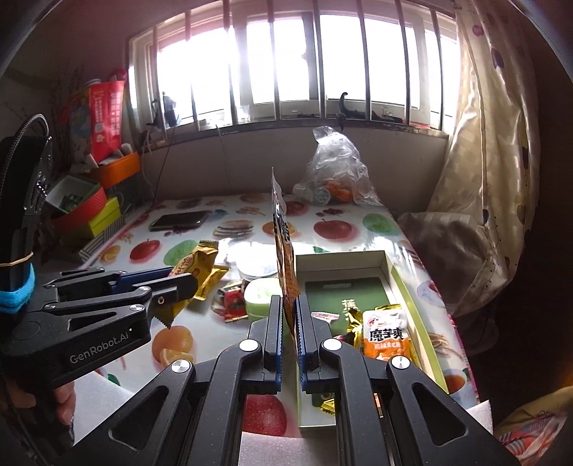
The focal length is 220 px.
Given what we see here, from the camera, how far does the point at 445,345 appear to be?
20.5cm

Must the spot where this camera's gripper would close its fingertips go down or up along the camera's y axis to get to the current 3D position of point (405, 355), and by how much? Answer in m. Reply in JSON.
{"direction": "down", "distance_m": 0.081}

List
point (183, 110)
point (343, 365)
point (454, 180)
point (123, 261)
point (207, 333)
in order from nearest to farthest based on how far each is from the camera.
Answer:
point (343, 365)
point (207, 333)
point (123, 261)
point (454, 180)
point (183, 110)

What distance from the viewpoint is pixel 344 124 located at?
0.579 meters

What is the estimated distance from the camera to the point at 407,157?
23.71 inches

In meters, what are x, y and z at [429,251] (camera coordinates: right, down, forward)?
(0.423, 0.023, 0.552)

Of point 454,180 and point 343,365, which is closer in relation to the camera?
point 343,365

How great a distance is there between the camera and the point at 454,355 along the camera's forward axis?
189 mm

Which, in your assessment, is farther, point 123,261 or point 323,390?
point 123,261

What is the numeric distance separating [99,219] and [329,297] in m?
0.656

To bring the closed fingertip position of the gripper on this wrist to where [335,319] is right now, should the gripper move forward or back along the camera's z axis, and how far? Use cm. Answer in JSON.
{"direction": "forward", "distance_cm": 12.5}

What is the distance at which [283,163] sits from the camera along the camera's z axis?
659mm

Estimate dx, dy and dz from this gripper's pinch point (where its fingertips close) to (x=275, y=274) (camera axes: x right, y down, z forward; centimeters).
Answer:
(-1.4, 0.2, 14.3)

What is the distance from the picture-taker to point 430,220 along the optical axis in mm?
567

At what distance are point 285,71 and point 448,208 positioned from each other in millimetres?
709

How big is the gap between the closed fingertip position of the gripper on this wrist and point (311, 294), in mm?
188

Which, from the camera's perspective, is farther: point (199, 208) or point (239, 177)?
point (239, 177)

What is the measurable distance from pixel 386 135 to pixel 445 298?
0.519 metres

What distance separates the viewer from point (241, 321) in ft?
0.922

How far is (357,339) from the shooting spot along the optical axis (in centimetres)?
21.7

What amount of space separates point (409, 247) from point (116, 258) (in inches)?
25.95

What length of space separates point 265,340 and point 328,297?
0.760 feet

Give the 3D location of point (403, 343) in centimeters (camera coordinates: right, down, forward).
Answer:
(12.9, 10.9, 19.8)

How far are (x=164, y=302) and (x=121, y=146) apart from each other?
792 mm

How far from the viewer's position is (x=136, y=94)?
56.5cm

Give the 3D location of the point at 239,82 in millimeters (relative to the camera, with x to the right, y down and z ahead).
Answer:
(-157, -548, 589)

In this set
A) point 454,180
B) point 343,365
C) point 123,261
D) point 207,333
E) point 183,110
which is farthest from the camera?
point 183,110
